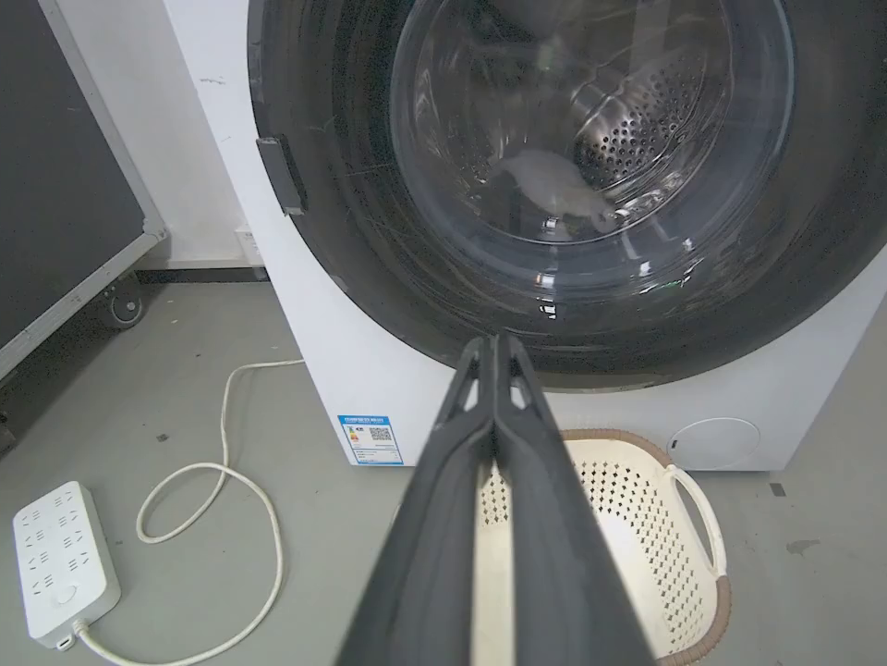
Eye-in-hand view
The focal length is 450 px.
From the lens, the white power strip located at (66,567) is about 56.7cm away.
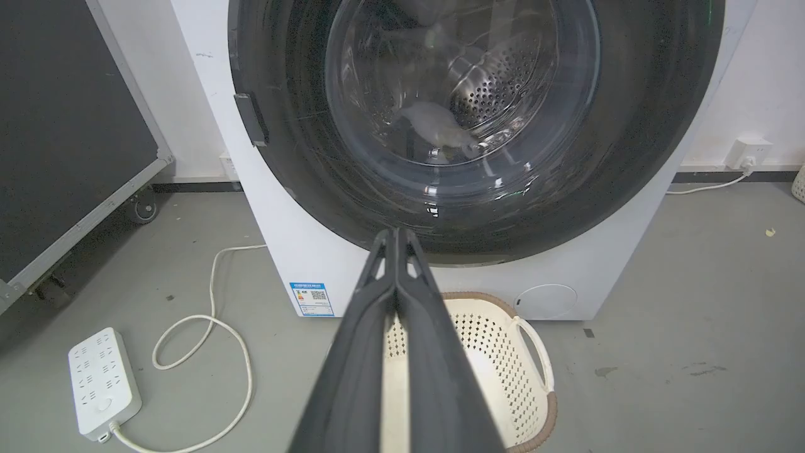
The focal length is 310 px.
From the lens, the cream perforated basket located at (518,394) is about 47.6cm away.
